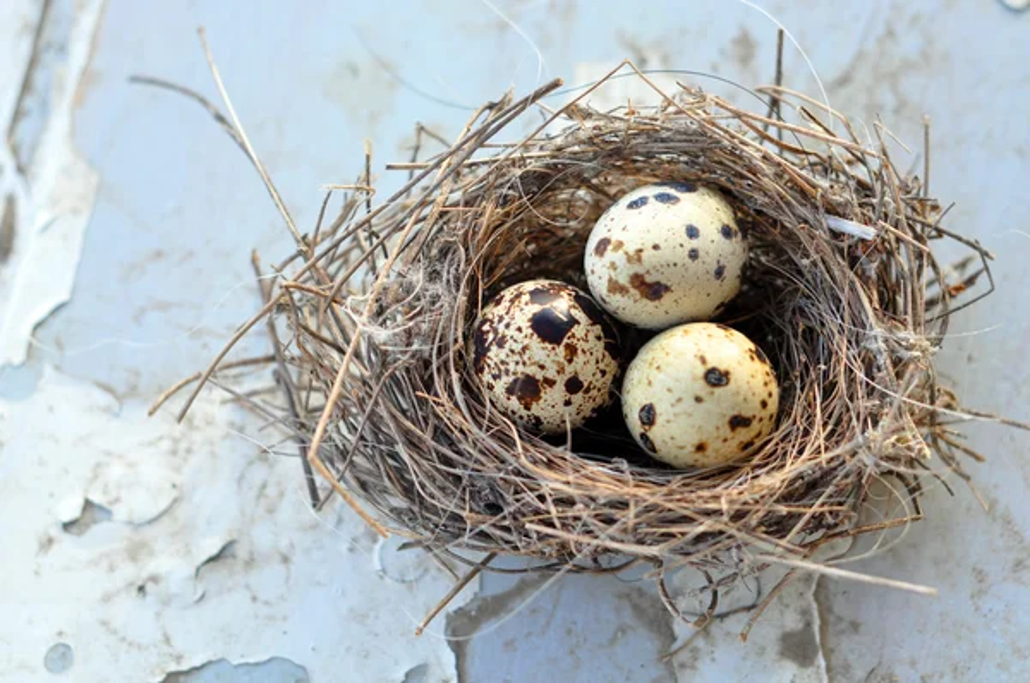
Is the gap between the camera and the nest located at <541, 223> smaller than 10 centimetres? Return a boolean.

False

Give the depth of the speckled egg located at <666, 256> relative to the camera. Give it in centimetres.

I'd say 25.6 centimetres.

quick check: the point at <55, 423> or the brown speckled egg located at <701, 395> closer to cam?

Going with the brown speckled egg located at <701, 395>.

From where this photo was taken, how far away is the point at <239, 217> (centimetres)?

It's about 31.1 centimetres away.

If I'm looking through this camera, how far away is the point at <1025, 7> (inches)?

It's 11.6 inches away.

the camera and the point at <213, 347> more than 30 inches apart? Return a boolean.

False

